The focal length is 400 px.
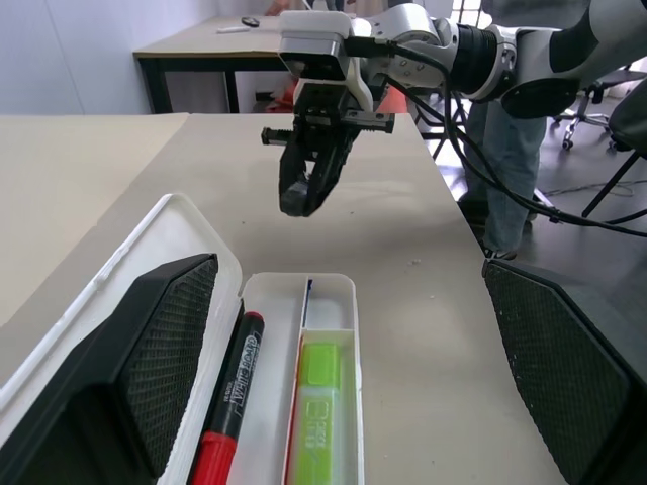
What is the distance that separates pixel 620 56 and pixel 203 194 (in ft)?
1.325

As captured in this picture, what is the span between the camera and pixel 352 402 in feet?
0.770

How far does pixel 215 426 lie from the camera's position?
20.6 centimetres

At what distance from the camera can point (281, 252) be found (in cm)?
35.7

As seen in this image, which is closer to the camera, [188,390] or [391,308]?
[188,390]

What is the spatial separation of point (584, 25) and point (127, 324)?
38.4 cm

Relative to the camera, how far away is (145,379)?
2.50 inches

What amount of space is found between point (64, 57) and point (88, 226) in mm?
683

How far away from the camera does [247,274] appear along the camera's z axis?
1.081 feet

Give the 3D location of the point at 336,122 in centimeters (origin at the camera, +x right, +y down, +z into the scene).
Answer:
(1.0, -9.2, 29.9)

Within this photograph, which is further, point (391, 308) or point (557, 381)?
point (391, 308)

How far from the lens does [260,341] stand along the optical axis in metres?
0.264

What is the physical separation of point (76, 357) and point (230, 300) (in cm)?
21.0

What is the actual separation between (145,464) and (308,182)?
0.815 ft

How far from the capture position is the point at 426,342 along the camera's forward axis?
0.274 metres

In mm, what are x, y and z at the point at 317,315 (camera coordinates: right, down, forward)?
(-4, 52, 294)

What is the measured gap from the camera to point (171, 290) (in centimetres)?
7.5

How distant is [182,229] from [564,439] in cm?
22.7

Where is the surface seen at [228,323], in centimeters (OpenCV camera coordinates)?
(-6.1, 5.1, 25.7)

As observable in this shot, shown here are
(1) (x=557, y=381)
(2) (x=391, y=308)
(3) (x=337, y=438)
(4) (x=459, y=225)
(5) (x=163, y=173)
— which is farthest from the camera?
(5) (x=163, y=173)

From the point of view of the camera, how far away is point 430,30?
1.063 feet

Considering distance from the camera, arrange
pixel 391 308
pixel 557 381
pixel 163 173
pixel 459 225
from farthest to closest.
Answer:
pixel 163 173 > pixel 459 225 > pixel 391 308 > pixel 557 381

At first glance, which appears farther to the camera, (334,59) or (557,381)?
(334,59)
